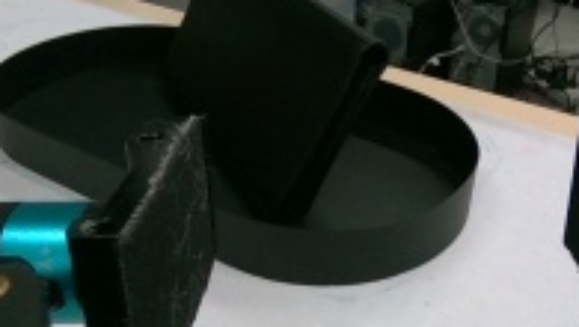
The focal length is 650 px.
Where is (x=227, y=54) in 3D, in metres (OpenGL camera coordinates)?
(-0.034, 0.060, -0.368)

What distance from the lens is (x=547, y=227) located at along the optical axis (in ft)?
1.002

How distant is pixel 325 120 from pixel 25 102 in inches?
8.80

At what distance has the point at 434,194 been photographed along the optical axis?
33.2 cm

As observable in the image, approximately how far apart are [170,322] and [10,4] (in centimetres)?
58.7

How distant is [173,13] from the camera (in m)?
0.612

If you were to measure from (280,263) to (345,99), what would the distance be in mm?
77

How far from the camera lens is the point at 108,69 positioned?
1.515 feet

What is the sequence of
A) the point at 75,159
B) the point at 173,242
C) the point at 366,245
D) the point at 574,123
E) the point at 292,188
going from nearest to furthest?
1. the point at 173,242
2. the point at 366,245
3. the point at 292,188
4. the point at 75,159
5. the point at 574,123

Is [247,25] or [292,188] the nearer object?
[292,188]

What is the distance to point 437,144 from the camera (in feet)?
1.173

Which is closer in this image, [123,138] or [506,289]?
[506,289]

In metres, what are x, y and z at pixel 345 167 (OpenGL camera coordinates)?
(0.031, -0.003, -0.353)

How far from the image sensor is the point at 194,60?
39.8 centimetres

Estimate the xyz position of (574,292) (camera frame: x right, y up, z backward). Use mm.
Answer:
(122, -55, -264)

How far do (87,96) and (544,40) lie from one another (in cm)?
215.3

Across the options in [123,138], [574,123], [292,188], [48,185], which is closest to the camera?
[292,188]

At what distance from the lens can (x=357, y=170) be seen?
351 millimetres

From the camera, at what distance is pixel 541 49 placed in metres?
2.198

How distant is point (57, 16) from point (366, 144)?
335 millimetres

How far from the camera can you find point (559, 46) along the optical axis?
2221mm

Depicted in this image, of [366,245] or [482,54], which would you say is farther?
[482,54]

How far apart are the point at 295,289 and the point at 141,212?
197 millimetres
